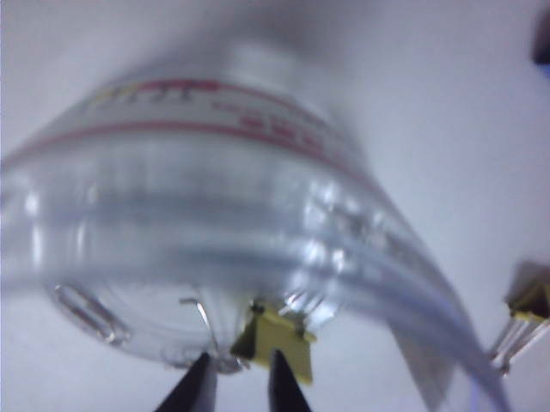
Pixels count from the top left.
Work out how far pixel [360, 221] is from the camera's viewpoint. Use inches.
Around 4.0 inches

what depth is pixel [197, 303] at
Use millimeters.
Around 120 millimeters

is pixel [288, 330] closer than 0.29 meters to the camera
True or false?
True

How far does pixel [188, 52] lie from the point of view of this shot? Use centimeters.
Around 8.6 centimeters

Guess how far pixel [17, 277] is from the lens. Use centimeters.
Around 11.1 centimeters

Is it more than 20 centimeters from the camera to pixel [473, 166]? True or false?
False

